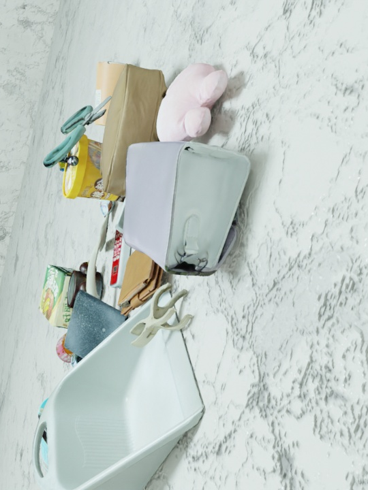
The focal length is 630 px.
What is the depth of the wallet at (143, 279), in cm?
91.9
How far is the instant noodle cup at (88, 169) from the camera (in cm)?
113.6
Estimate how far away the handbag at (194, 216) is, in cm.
75.1
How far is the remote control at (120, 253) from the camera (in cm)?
108.9
